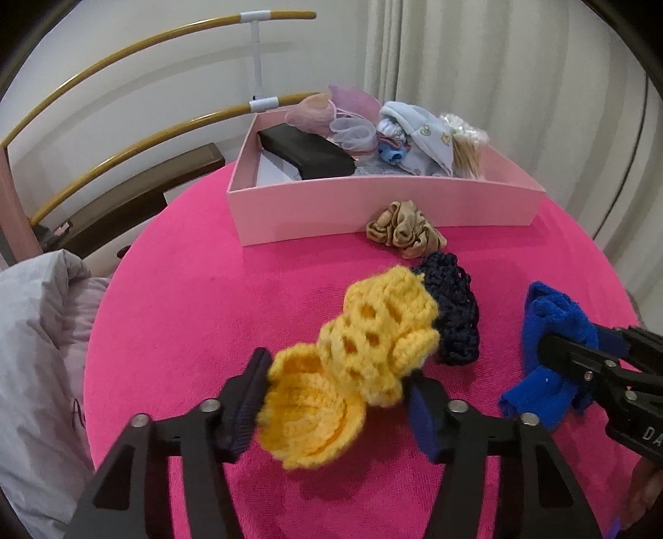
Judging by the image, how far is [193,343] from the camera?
152 millimetres

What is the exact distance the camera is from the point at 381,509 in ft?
0.307

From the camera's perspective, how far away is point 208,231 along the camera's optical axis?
22.2 centimetres

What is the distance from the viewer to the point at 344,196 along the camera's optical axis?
19.2 cm

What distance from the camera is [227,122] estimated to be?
117.2cm

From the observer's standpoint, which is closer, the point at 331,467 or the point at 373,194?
the point at 331,467

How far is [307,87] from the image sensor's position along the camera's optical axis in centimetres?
125.0

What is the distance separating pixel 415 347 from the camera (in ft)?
0.308

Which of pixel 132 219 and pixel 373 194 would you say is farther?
pixel 132 219

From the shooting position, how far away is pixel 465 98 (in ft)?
2.747

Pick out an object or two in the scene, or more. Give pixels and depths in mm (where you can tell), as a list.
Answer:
- grey pillow (37, 353)
- black case (306, 153): 264 mm

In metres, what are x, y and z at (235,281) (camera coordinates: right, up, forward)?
(-0.073, 0.005, 0.183)

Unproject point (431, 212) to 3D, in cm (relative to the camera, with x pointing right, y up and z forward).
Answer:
(8.3, 6.6, 21.1)

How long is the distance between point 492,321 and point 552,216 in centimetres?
24.1

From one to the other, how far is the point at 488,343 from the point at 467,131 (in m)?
0.245

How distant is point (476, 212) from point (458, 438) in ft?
0.702

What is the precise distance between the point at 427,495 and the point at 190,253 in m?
0.246

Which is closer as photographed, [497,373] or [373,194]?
[497,373]
